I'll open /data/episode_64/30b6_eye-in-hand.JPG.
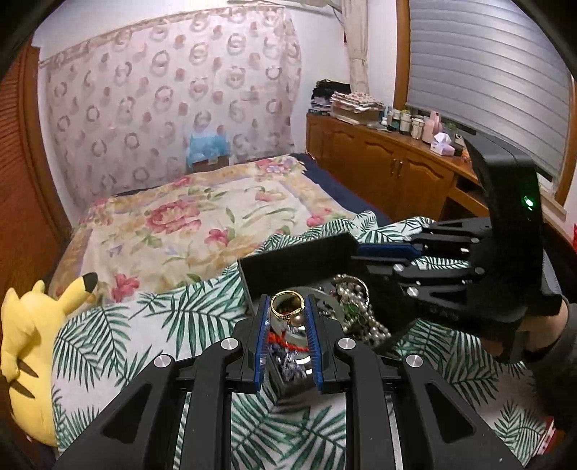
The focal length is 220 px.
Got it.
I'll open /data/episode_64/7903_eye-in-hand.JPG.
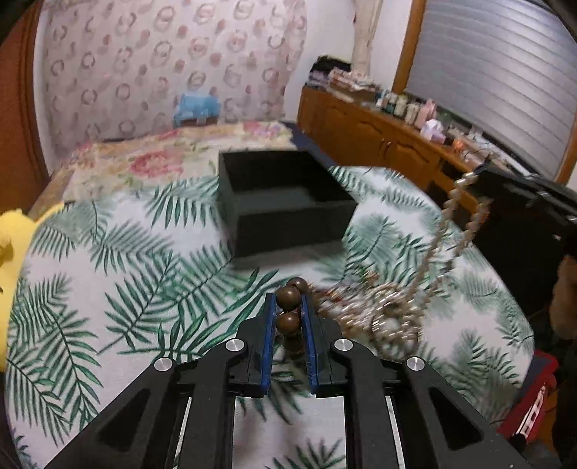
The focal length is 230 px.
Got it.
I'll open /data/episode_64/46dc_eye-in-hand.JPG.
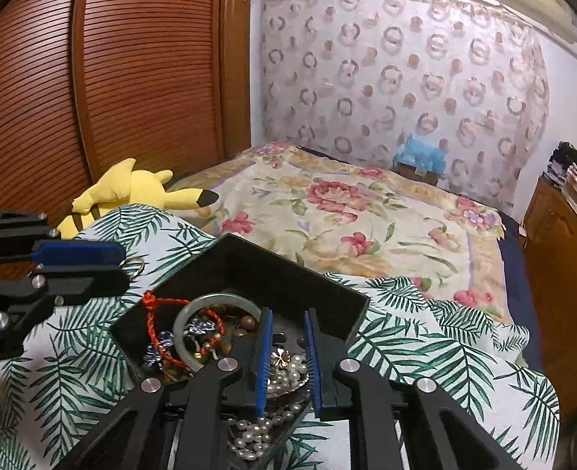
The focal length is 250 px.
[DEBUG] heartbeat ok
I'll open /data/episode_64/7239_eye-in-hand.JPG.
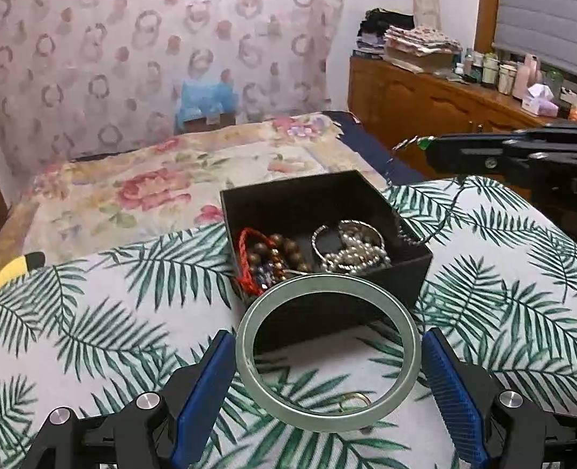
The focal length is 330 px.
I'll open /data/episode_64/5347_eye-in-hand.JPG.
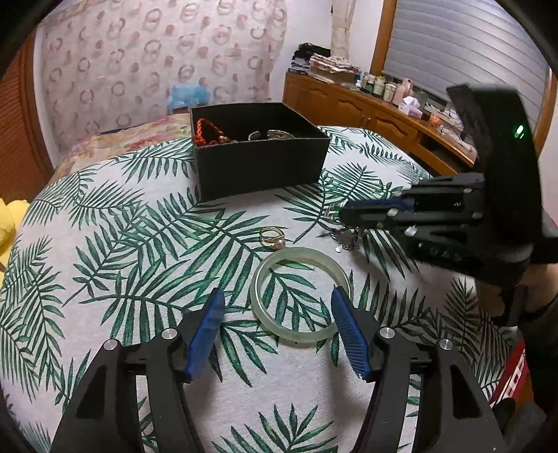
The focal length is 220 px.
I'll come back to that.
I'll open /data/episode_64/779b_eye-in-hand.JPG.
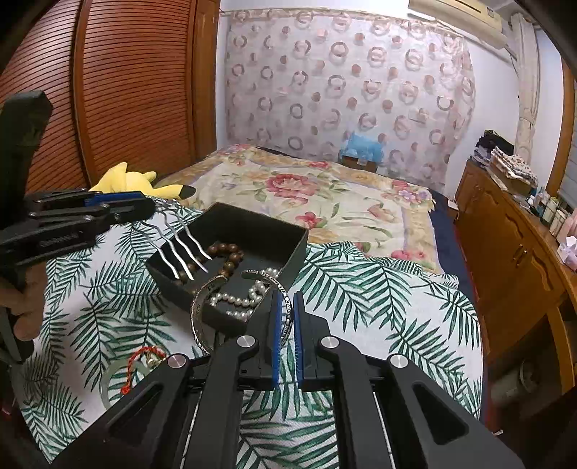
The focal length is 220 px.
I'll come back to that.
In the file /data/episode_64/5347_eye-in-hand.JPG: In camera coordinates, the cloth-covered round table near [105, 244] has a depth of 145mm.
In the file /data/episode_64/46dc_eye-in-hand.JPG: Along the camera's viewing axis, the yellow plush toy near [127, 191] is 567mm out.
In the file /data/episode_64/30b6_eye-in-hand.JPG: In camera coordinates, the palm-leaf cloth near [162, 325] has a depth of 209mm.
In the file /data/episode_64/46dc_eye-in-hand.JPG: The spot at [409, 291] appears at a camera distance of 496mm.
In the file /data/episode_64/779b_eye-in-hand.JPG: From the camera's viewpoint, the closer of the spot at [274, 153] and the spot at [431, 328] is the spot at [431, 328].
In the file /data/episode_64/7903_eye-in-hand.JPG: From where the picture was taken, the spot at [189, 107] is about 1610mm away.
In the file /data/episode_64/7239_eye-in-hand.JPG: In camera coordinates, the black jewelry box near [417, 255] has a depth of 223mm.
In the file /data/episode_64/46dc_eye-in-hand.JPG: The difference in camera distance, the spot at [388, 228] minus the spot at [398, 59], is -507mm.
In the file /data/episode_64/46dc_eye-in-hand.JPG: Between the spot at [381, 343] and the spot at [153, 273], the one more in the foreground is the spot at [381, 343].
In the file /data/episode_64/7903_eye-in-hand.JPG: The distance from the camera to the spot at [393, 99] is 1501mm.
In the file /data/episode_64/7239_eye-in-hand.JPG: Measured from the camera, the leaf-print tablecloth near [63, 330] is 228mm away.
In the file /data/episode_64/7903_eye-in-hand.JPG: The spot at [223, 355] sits 71mm from the camera.
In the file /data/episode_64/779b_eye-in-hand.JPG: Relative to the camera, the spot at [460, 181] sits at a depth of 1536mm.
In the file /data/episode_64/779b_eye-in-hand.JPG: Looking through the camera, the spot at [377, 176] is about 1225mm away.
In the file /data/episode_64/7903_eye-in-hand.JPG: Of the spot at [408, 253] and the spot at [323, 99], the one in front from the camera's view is the spot at [408, 253].
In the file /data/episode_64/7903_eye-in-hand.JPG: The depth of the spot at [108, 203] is 251mm.
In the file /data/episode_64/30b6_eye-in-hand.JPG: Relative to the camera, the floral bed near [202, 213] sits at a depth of 904mm.
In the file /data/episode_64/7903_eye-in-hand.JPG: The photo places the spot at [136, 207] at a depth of 256mm.
